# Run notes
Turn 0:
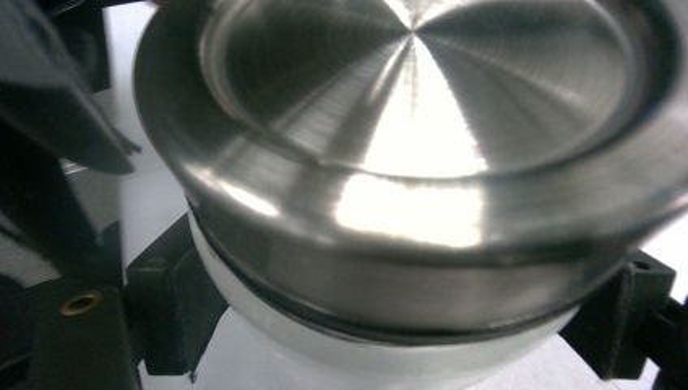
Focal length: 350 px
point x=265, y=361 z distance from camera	166 mm.
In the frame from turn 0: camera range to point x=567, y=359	165 mm.
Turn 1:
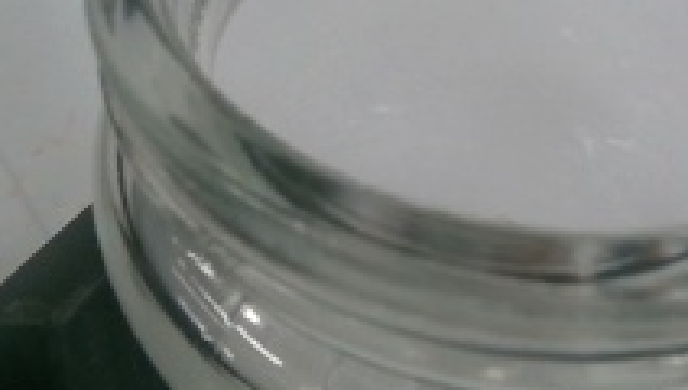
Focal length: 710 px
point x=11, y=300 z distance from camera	68 mm.
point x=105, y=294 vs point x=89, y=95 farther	Point x=89, y=95.
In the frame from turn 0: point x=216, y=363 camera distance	166 mm.
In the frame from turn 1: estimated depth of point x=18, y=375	67 mm.
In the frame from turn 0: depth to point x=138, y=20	350 mm.
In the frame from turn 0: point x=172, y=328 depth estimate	68 mm.
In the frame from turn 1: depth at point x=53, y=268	74 mm.
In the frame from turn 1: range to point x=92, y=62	256 mm.
